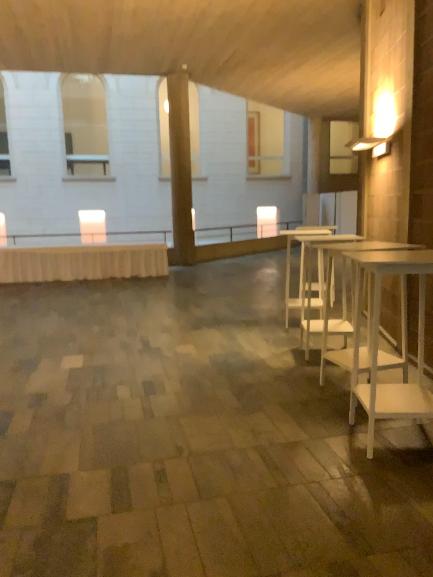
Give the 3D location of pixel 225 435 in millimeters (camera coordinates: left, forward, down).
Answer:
(-65, 3178, 1001)

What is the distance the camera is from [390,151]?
4641mm

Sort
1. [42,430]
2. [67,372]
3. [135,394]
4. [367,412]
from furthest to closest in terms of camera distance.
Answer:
[67,372] → [135,394] → [42,430] → [367,412]

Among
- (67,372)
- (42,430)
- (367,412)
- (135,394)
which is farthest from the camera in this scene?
(67,372)

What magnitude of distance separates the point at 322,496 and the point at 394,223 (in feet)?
9.81

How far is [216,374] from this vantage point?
171 inches

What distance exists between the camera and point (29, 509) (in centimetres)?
244

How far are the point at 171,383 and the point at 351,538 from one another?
7.30 ft

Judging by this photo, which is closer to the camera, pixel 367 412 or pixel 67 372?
pixel 367 412

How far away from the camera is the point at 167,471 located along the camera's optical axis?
2.75 metres

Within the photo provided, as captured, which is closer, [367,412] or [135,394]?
[367,412]

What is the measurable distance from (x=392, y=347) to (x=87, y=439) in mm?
2368

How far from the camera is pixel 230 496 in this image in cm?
251

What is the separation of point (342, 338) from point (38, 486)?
246cm

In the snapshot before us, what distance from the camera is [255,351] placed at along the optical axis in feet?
16.2

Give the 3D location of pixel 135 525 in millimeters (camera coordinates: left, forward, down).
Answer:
(381, 2305, 1155)

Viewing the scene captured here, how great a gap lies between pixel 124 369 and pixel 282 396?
1536 mm

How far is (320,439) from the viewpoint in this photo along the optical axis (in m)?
3.10

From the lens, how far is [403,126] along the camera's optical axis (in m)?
4.46

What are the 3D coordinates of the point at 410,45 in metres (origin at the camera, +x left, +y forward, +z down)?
(-1.71, 4.26, -2.08)

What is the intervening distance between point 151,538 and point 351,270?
206 centimetres

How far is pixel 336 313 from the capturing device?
13.2 feet

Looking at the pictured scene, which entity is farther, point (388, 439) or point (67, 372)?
point (67, 372)
